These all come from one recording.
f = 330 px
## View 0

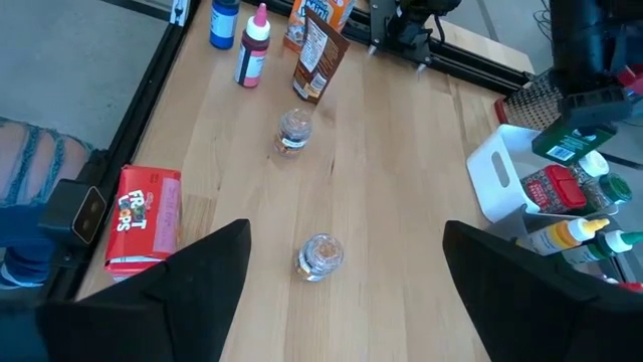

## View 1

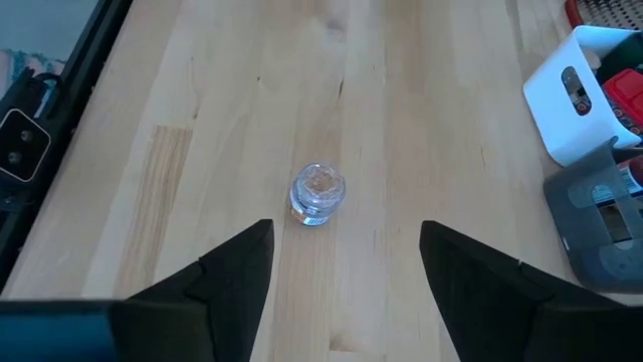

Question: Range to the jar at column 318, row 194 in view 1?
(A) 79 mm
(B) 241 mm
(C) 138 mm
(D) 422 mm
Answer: (B) 241 mm

